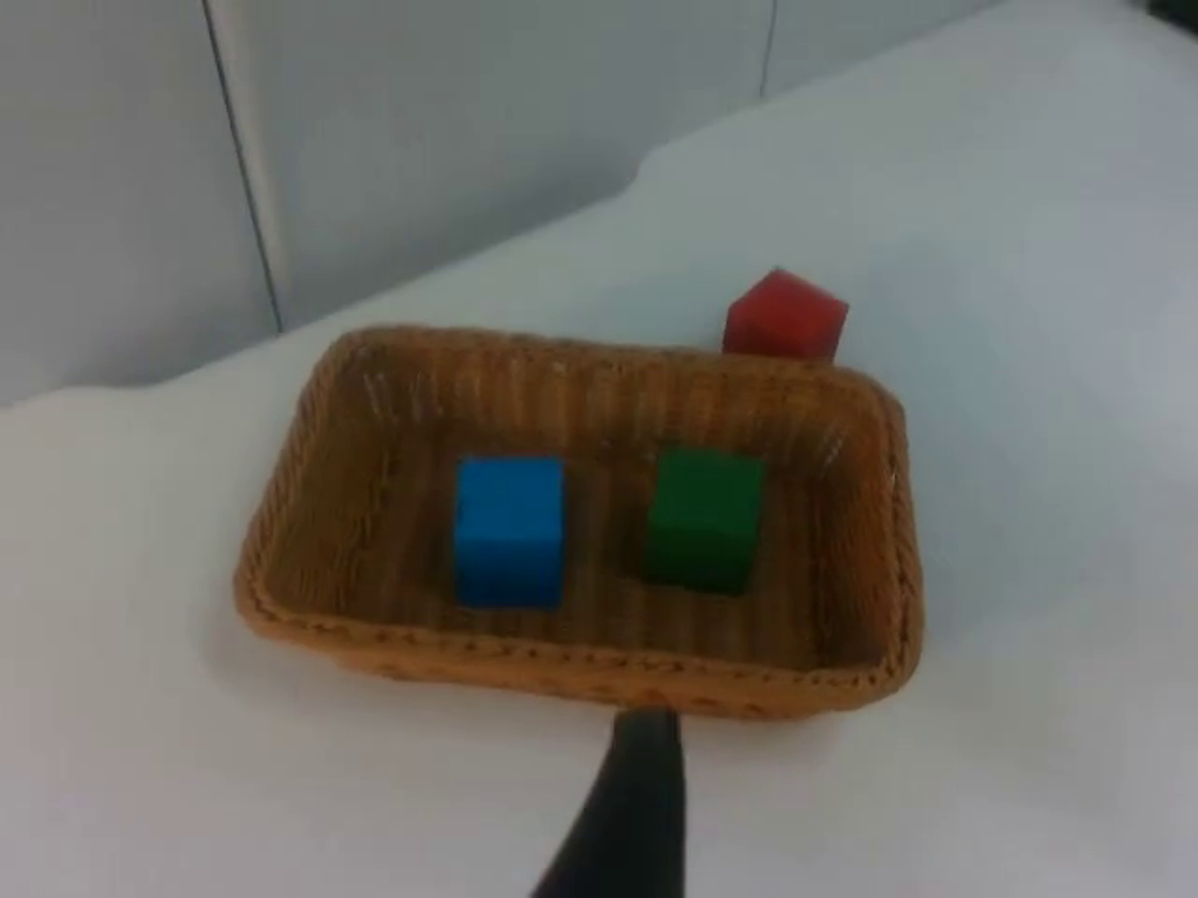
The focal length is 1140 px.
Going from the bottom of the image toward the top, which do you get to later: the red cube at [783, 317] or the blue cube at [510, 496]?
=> the red cube
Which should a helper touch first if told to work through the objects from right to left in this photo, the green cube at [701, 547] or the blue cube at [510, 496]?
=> the green cube
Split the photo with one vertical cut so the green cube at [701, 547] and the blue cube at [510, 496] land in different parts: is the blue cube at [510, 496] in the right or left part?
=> left
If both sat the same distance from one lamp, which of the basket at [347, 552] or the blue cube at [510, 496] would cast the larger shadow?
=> the basket
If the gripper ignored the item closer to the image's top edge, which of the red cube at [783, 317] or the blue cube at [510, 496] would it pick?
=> the blue cube
